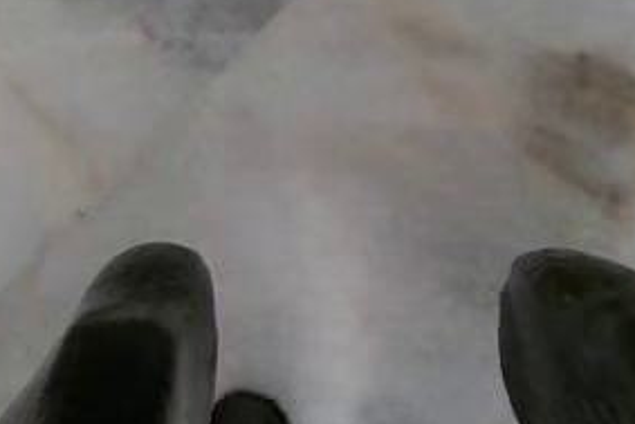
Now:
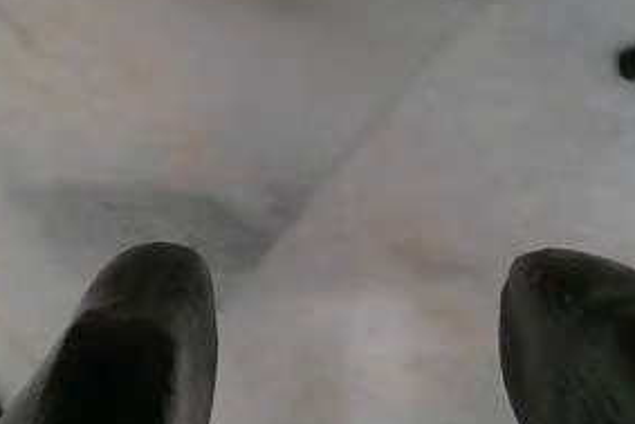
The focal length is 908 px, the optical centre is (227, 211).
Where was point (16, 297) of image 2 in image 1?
[20, 41]
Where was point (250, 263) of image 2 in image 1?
[255, 24]
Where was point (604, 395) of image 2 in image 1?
on the gripper
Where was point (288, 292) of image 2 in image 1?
[290, 56]
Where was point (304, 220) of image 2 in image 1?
out of view
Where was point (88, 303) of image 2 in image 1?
on the gripper
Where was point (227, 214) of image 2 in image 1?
out of view
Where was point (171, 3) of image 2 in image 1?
out of view
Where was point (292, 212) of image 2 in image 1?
out of view
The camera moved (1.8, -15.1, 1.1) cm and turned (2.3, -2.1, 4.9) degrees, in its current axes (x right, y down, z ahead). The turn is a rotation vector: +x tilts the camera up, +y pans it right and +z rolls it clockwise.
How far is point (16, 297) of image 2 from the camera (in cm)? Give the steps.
In image 1: (20, 41)
Lens distortion: small
Corrected for the turn = (20, 41) rotated by (-2.3, 2.1, -4.9) degrees = (44, 96)
Shift in y = 96 - 297 = -201 px
Pixels from centre = 96 - 211 = -115 px
Depth = (focal length · move down - pixels from centre · move ahead) / shift = (908 · (-15.1) - (-115) · 1.1) / (-201) = (-13710.8 - (-126.5)) / (-201) = -13584.3 / (-201) = 67.6 cm
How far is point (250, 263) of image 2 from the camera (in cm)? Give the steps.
In image 1: (255, 24)
Lens distortion: small
Corrected for the turn = (255, 24) rotated by (-2.3, 2.1, -4.9) degrees = (274, 58)
Shift in y = 58 - 263 = -205 px
Pixels from centre = 58 - 211 = -153 px
Depth = (focal length · move down - pixels from centre · move ahead) / shift = (908 · (-15.1) - (-153) · 1.1) / (-205) = (-13710.8 - (-168.3)) / (-205) = -13542.5 / (-205) = 66.1 cm
